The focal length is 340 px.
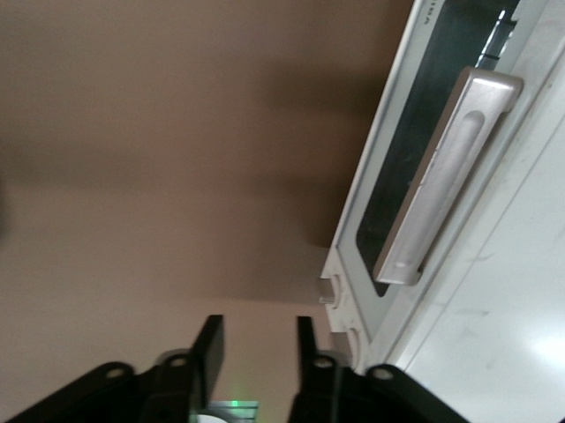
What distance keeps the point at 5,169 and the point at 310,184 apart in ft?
1.039

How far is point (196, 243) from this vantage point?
16.43 inches

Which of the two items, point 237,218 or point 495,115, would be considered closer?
point 495,115

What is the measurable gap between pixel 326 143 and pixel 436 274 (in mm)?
205

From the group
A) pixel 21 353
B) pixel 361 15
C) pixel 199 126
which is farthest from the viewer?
pixel 21 353

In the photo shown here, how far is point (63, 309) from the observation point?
449 mm

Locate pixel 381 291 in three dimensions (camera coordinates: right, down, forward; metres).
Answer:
(0.076, 0.064, 0.271)

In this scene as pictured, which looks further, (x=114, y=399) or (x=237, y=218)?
(x=237, y=218)

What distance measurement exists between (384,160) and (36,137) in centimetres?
33.6

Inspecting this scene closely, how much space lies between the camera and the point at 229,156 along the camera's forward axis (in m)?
0.364

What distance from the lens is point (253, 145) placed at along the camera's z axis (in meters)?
0.360

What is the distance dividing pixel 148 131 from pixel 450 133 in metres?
0.281

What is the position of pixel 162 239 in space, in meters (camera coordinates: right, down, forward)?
(-0.149, 0.033, 0.408)

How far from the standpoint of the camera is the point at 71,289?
0.433 metres

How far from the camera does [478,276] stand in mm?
200

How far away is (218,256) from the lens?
43.1 centimetres

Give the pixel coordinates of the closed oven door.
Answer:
(403, 189)

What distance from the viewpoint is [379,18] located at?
1.012ft
